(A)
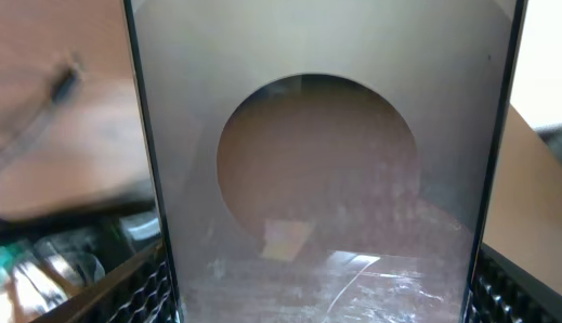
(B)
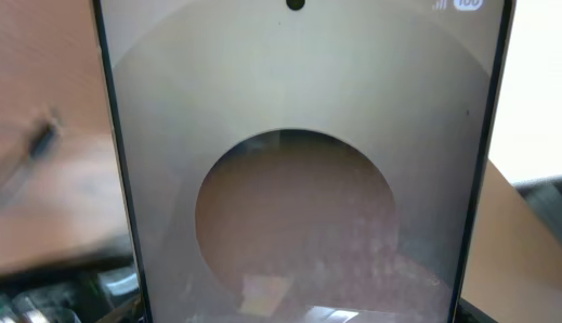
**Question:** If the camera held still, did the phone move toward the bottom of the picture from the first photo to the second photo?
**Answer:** yes

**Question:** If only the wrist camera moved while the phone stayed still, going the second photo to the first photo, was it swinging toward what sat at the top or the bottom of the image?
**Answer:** the bottom

